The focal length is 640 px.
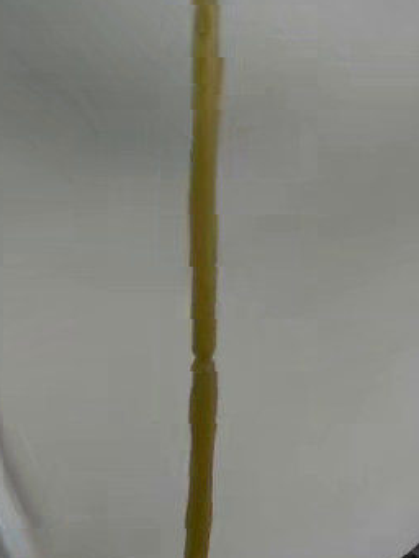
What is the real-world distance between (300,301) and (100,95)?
206mm

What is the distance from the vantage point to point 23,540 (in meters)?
0.337

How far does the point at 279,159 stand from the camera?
44.7 cm

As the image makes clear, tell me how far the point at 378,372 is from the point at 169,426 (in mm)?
200

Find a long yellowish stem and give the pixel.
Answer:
(198,205)

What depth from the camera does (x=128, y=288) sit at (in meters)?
0.397

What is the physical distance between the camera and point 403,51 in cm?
49.8

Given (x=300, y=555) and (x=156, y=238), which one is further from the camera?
(x=300, y=555)

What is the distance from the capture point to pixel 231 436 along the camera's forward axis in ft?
1.498

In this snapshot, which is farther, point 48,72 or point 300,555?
point 300,555

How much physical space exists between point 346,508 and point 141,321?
267mm

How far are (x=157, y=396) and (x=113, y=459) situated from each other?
0.161 feet

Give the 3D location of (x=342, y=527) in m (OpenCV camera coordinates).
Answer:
(0.114, 0.213, 0.539)

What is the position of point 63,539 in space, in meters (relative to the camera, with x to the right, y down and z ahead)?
(-0.093, 0.166, 0.394)

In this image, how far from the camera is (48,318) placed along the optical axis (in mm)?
370

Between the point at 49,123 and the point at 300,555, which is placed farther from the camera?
the point at 300,555

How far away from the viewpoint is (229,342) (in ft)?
1.461

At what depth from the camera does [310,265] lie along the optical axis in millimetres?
476
